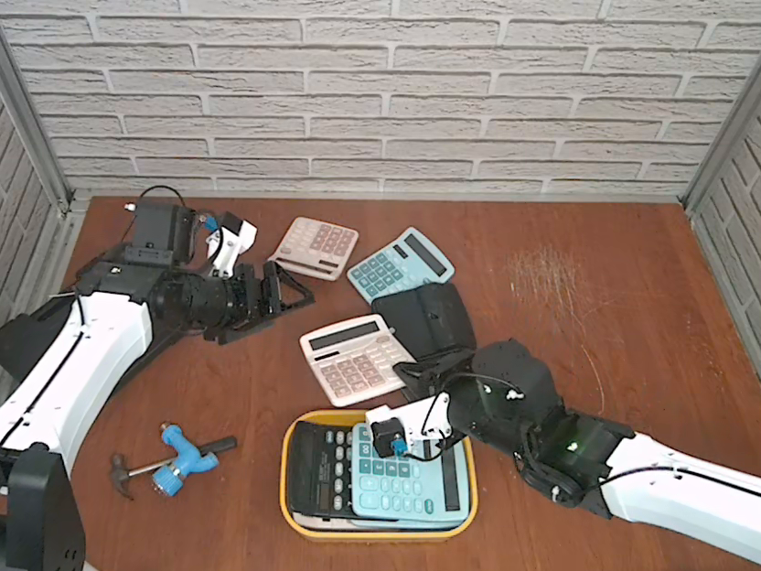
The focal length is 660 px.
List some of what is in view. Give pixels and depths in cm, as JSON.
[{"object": "black calculator face down", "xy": [437, 318], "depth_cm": 101.4}, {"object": "teal calculator keys up", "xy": [411, 261], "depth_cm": 110.4}, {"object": "blue handled hammer", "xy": [169, 477], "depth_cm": 86.2}]
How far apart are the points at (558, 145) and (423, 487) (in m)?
0.669
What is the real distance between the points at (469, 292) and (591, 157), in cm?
35.9
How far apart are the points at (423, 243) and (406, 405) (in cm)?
44.6
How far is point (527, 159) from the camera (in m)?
1.209
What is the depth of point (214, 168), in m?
1.227
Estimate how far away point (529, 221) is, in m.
1.199
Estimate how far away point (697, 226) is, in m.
1.271
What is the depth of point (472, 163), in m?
1.216
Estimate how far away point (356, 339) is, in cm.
88.4
